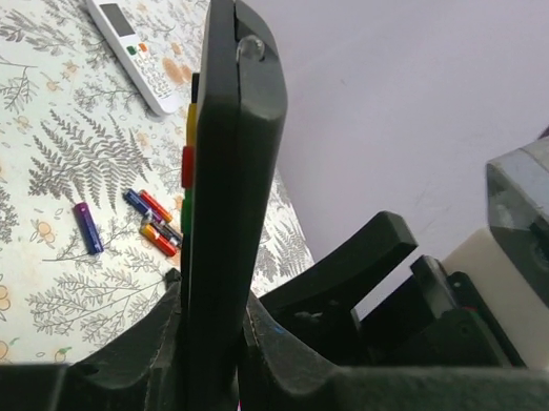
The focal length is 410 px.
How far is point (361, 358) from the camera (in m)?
0.186
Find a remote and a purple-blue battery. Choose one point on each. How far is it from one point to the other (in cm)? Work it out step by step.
Remote: pixel (137, 58), depth ≈ 44.5 cm
Purple-blue battery: pixel (90, 235), depth ≈ 32.6 cm
Offset across the image ≈ 19.6 cm
Depth offset = 44.5 − 32.6 = 11.9 cm
Distance = √(offset across the image² + depth offset²) = √(19.6² + 11.9²) = 22.9 cm
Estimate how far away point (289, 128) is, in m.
0.780
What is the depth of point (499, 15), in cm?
60.1
